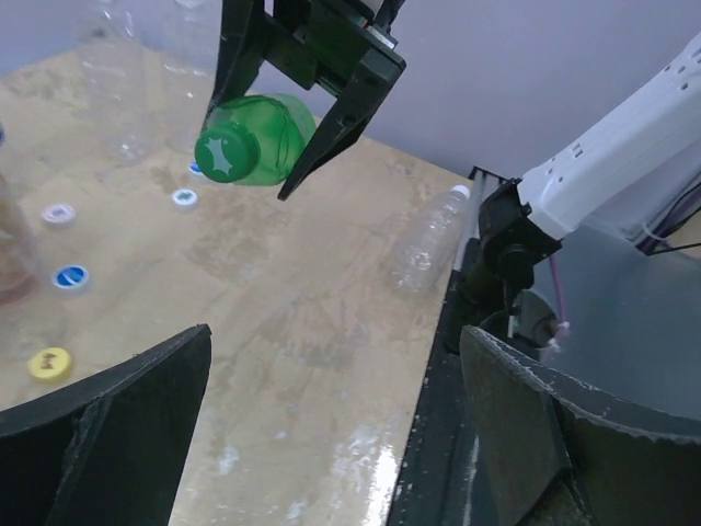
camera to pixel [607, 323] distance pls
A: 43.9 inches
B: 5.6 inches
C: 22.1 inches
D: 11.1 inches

C: 22.1 inches

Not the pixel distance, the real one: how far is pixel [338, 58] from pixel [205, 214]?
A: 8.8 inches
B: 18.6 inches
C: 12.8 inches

C: 12.8 inches

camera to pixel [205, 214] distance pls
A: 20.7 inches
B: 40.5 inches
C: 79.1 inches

A: 20.7 inches

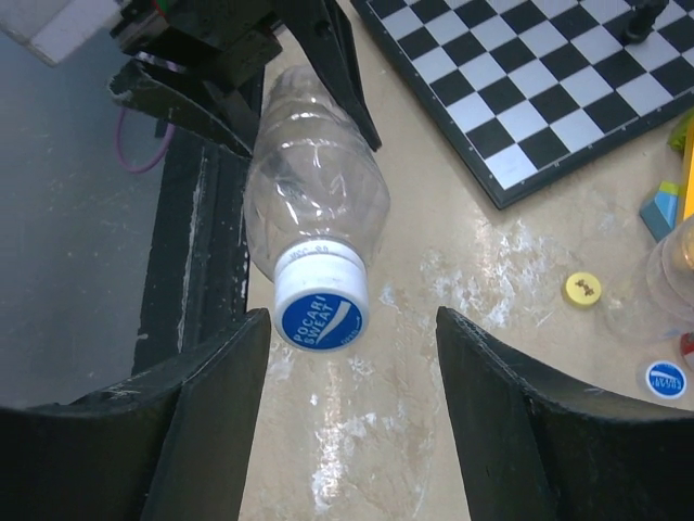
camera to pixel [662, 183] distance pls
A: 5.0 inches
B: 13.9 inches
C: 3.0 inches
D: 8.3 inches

B: 13.9 inches

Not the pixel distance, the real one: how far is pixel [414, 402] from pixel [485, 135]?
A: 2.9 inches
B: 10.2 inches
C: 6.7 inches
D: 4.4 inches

B: 10.2 inches

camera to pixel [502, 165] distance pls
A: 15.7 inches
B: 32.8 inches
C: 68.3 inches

A: 15.7 inches

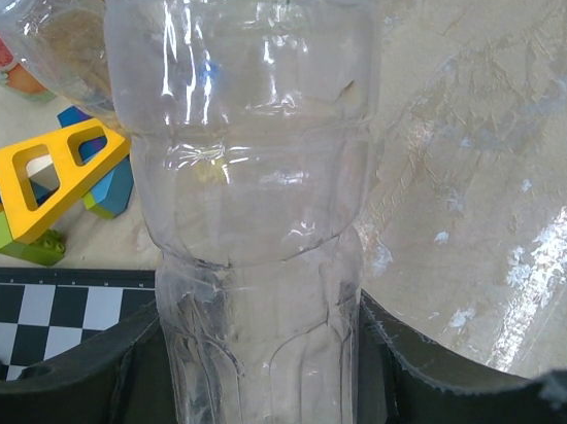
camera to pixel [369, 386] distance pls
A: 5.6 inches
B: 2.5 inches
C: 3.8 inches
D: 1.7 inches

C: 3.8 inches

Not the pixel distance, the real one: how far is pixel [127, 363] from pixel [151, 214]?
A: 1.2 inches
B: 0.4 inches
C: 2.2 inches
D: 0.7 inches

A: 1.2 inches

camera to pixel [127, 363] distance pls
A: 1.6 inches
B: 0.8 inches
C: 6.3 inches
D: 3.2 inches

D: 3.2 inches

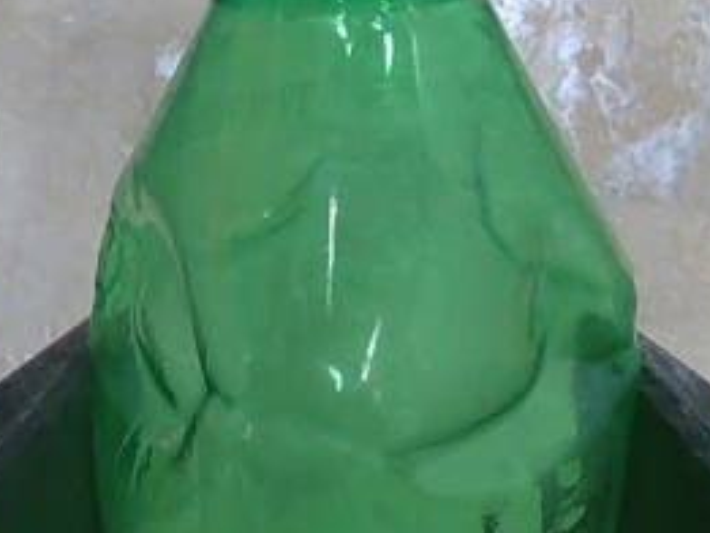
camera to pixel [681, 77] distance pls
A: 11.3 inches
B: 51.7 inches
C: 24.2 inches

A: 11.3 inches

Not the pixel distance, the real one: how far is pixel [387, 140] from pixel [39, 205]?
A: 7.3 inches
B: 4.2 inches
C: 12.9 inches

A: 7.3 inches

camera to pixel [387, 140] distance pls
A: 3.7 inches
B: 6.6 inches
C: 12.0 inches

A: 3.7 inches

